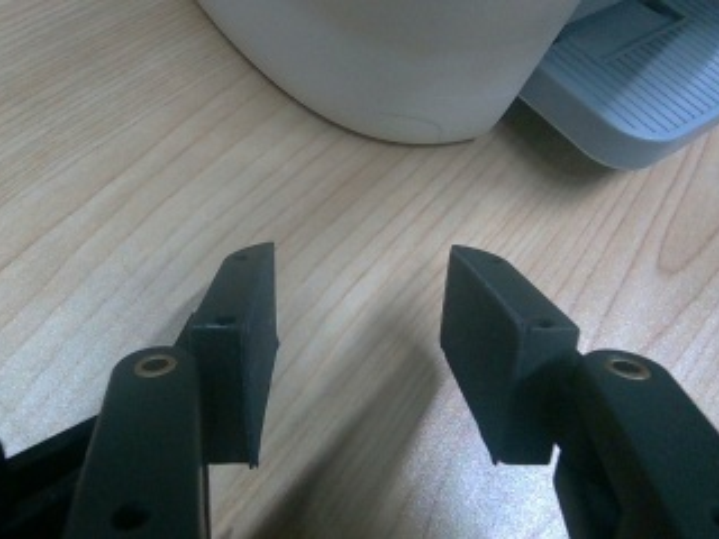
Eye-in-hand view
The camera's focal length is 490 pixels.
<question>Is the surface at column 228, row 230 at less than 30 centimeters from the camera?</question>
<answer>Yes</answer>
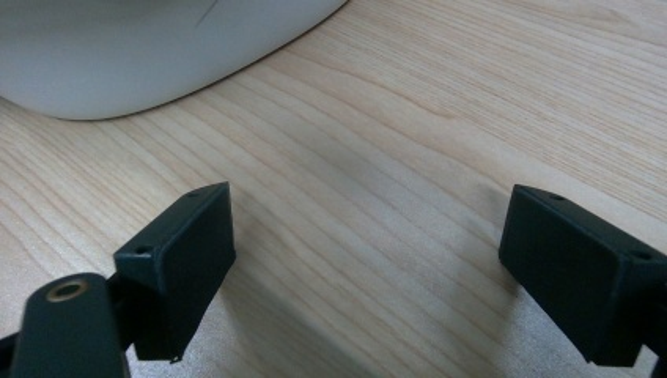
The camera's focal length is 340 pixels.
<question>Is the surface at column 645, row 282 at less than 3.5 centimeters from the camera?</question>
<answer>No</answer>
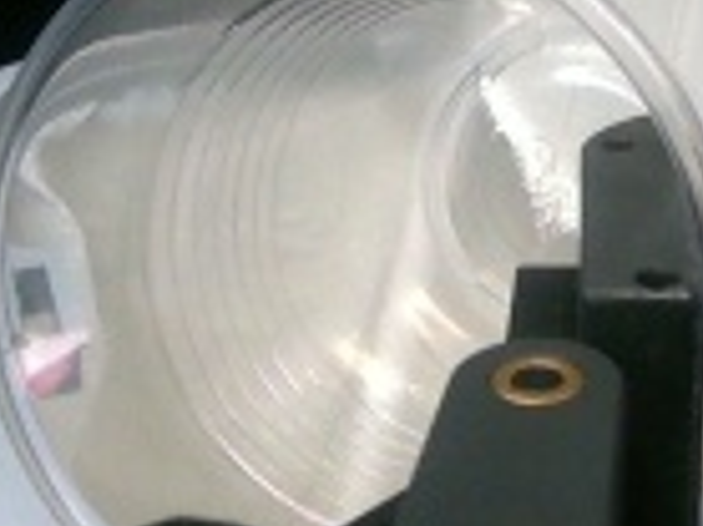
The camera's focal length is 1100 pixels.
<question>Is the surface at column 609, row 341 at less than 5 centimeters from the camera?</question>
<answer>No</answer>
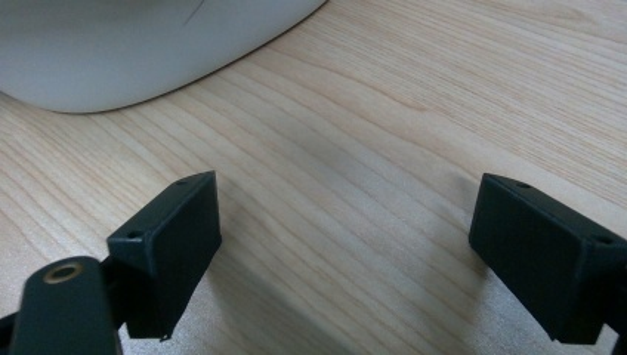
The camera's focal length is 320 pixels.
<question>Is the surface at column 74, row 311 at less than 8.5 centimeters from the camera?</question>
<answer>Yes</answer>
